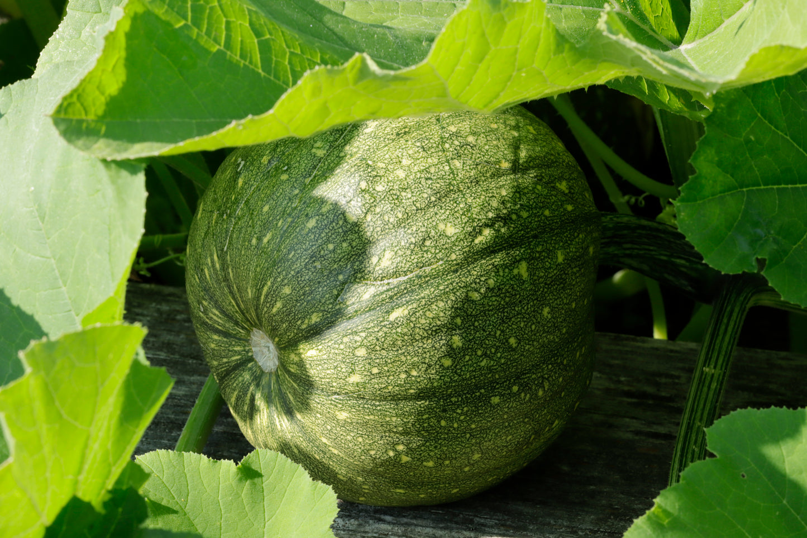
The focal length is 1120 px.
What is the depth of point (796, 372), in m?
0.723
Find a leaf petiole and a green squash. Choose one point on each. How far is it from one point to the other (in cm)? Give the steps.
Leaf petiole: at (609, 153), depth: about 75.2 cm
Green squash: at (399, 299), depth: about 56.4 cm
Offset across the image: about 16.8 cm
Depth offset = 75.2 - 56.4 = 18.8 cm
Total distance = sqrt(offset across the image^2 + depth offset^2) = sqrt(16.8^2 + 18.8^2) = 25.2 cm
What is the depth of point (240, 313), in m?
0.619
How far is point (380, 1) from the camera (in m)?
0.603
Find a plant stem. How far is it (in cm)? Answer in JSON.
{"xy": [712, 369], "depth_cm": 62.7}
